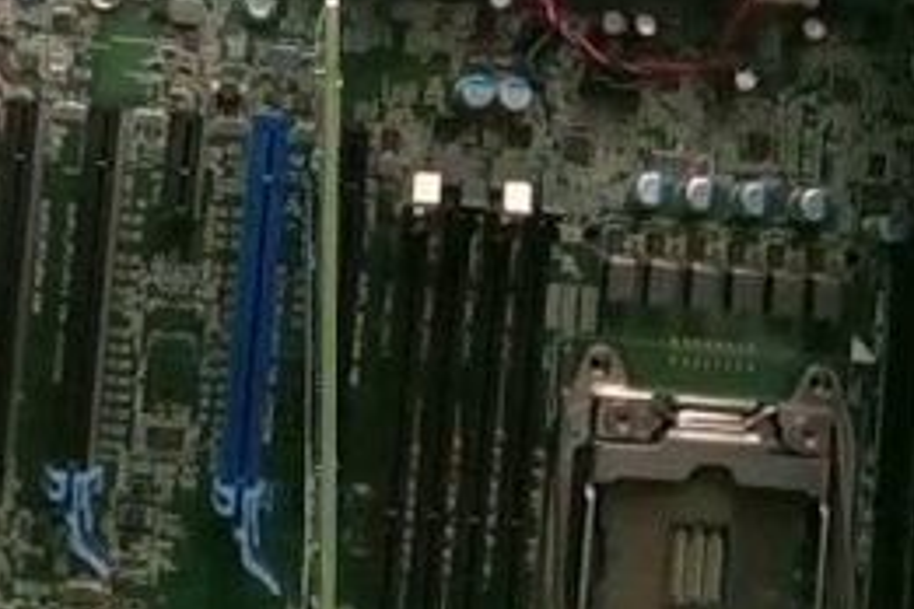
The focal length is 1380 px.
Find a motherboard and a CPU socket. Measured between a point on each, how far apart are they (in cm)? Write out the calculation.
Motherboard: at (597, 348), depth ≈ 34.9 cm
CPU socket: at (691, 523), depth ≈ 34.5 cm
Gap in the image plane ≈ 4.9 cm
Depth gap = 34.9 - 34.5 = 0.4 cm
Distance = √(gap in the image plane² + depth gap²) = √(4.9² + 0.4²) = 4.9 cm
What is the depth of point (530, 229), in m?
0.346
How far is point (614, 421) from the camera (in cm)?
34.3
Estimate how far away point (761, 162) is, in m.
0.352
